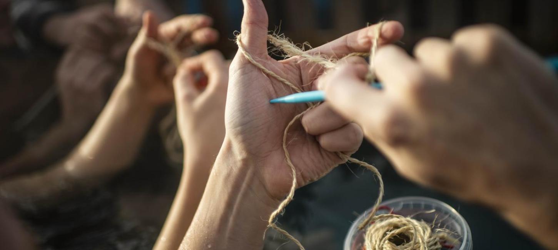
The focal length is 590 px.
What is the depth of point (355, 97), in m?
0.33
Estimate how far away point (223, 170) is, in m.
0.44
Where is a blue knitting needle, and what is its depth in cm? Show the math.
Pixel: (308, 96)
Edge pixels: (269, 102), (381, 86)
Size in pixels = sqrt((381 - 269)**2 + (102 - 86)**2) = 113 px
Actual size ~ 7.5 cm
Distance = focal length * actual size / size in pixels = 590 * 7.5 / 113 = 39.2 cm
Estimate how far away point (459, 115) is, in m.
0.31
